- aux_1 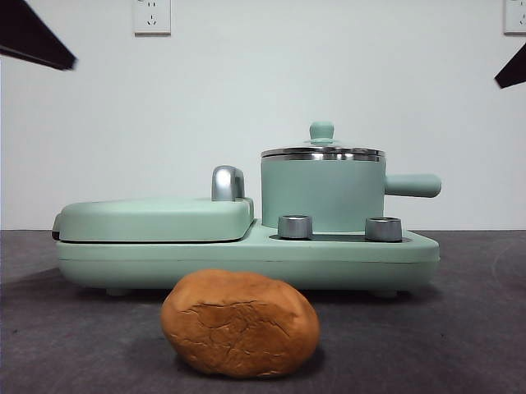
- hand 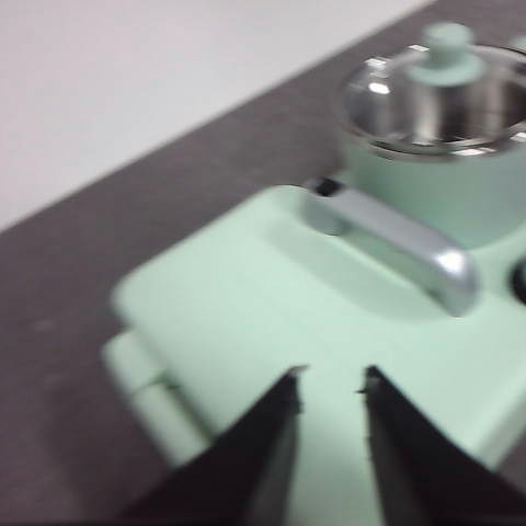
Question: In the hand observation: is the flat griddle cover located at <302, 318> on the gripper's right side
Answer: nope

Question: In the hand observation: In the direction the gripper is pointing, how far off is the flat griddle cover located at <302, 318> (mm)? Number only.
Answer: 172

